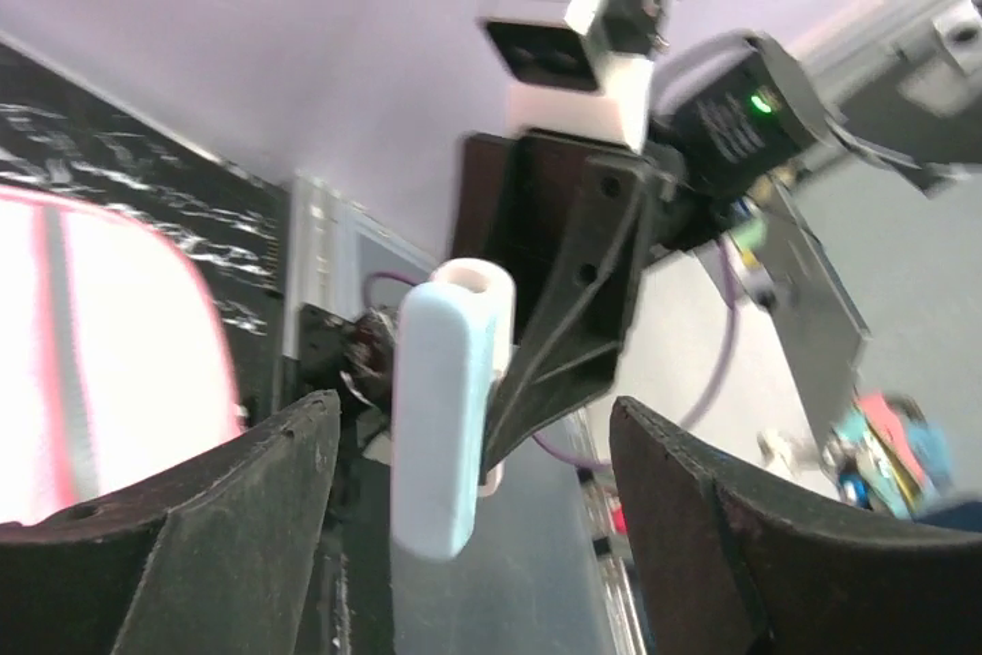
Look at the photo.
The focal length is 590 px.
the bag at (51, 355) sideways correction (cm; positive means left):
15.0
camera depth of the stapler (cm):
18.9
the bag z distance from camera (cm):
20.7
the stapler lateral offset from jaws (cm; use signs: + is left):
0.9
